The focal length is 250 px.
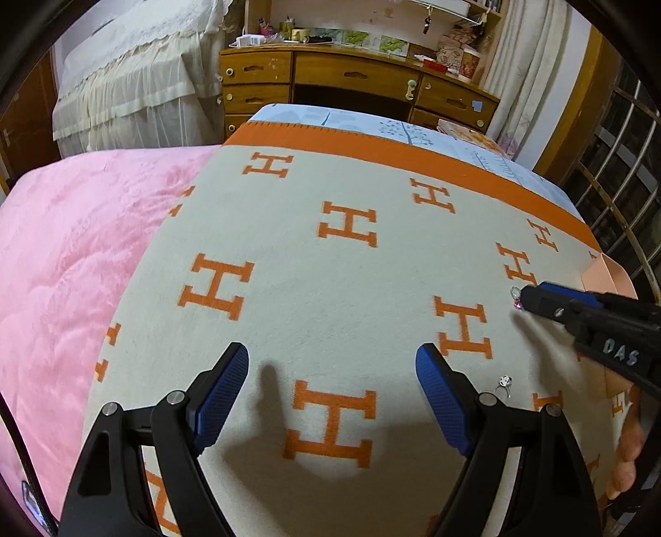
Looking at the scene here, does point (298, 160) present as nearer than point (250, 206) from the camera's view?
No

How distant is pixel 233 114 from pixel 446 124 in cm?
92.4

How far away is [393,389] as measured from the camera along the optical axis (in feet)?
0.439

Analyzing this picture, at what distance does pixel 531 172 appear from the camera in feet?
1.215

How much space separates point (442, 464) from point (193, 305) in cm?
18.4

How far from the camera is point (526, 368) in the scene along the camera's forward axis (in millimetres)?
144

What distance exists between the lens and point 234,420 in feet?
0.378

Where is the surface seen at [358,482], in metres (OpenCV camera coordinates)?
(0.016, 0.107, 0.102)

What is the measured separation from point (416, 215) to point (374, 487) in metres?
0.215

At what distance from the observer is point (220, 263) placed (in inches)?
6.67

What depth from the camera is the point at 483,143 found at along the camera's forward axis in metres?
0.661

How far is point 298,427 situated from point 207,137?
4.290 feet

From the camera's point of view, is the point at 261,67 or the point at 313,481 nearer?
the point at 313,481

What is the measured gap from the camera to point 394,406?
0.420ft

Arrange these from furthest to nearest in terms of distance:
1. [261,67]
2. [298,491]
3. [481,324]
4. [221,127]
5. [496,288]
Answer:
[221,127] → [261,67] → [496,288] → [481,324] → [298,491]

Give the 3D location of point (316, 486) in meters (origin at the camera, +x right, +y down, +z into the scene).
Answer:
(-0.007, 0.108, 0.100)

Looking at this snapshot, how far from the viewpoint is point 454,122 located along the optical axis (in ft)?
2.678

